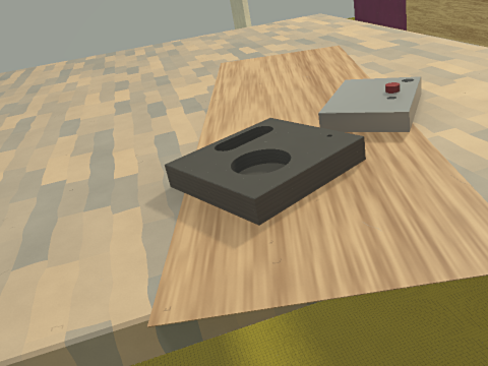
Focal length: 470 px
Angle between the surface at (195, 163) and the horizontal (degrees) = 0
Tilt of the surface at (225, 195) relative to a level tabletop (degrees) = 90
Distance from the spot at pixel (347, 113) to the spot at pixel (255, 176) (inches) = 6
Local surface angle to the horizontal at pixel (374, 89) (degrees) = 0
